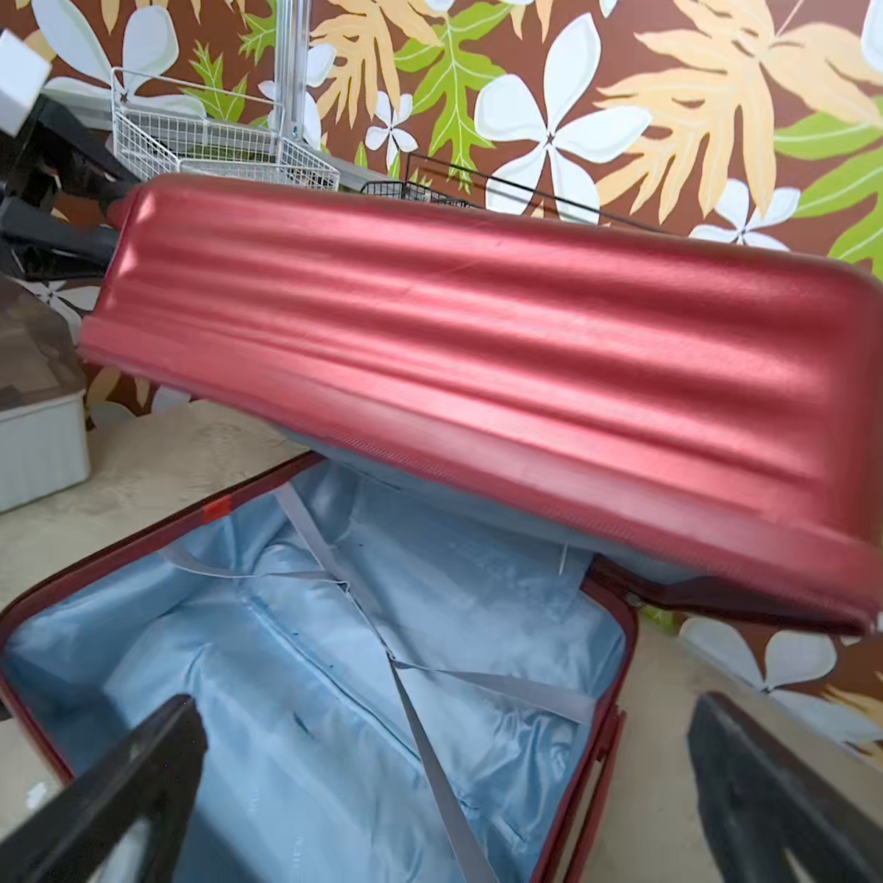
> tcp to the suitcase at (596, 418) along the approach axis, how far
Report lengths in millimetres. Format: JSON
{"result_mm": 89}
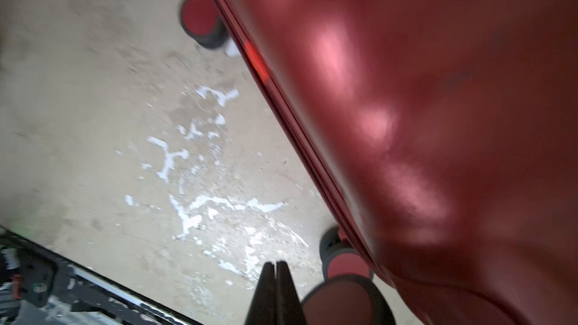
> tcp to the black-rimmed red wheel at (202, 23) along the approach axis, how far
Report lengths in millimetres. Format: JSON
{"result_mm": 247}
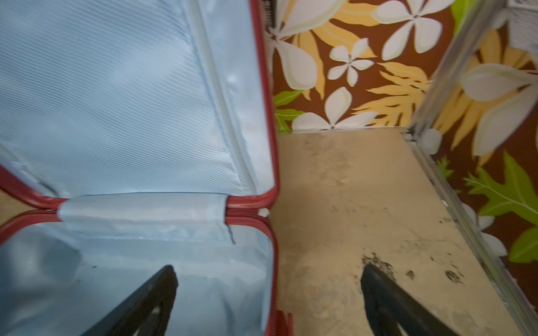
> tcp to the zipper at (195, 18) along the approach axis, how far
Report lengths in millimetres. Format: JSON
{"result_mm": 111}
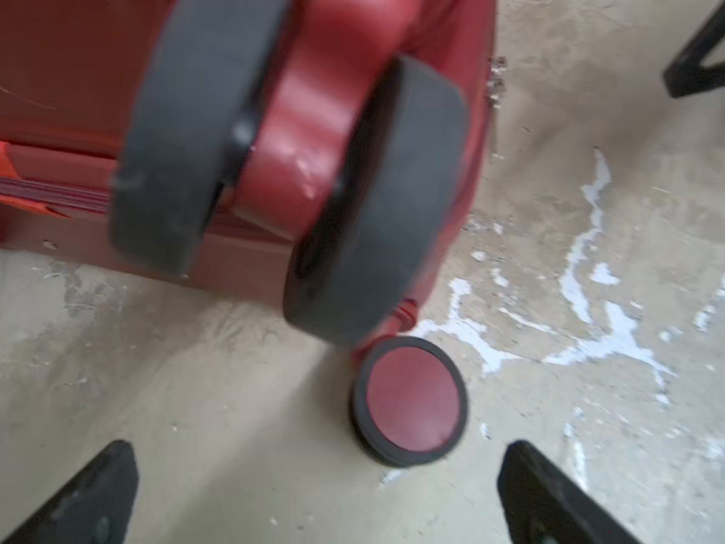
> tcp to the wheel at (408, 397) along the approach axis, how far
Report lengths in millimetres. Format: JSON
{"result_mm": 80}
